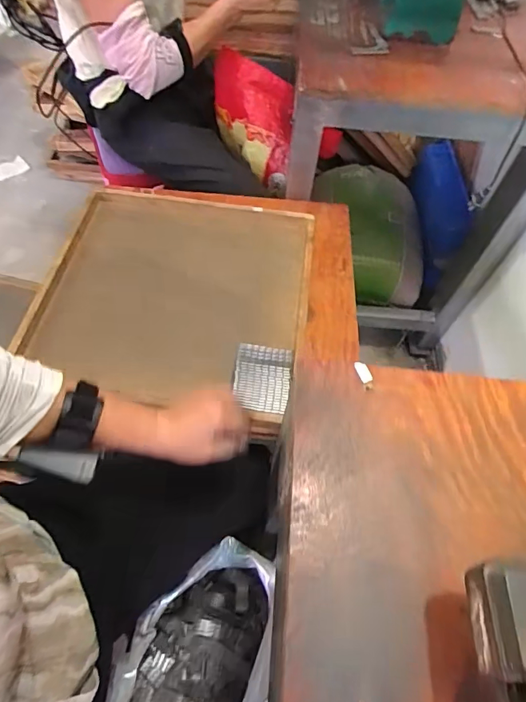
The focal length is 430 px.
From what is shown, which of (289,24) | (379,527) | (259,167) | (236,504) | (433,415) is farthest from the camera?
(289,24)

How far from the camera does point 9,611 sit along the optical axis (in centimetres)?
26.3

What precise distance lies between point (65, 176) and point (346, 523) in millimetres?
1723

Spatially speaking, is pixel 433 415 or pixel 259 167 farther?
pixel 259 167

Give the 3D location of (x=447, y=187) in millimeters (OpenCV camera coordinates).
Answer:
(486, -432, 1133)

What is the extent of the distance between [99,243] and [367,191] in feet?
2.677

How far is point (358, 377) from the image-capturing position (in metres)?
0.398

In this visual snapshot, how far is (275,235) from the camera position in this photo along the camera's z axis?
0.747 metres

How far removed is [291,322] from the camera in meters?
0.664

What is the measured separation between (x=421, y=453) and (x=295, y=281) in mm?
394

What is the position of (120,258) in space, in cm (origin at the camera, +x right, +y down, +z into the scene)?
(-23.4, -15.3, 70.6)

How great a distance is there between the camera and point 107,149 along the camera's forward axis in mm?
993

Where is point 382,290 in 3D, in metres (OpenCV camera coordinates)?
(0.337, -0.170, 1.211)

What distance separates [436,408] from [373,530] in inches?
4.71

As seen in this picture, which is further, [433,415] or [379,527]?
[433,415]

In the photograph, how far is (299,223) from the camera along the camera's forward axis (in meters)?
0.767

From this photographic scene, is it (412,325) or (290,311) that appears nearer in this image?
(290,311)

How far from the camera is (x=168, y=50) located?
77.4 cm

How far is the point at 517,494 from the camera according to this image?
13.91 inches

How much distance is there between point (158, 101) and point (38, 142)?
1084 millimetres

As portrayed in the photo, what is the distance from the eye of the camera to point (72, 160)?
1.569m

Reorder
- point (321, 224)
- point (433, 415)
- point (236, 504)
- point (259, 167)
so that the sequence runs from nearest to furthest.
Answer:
point (433, 415) < point (236, 504) < point (321, 224) < point (259, 167)

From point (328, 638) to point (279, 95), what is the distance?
3.109 feet
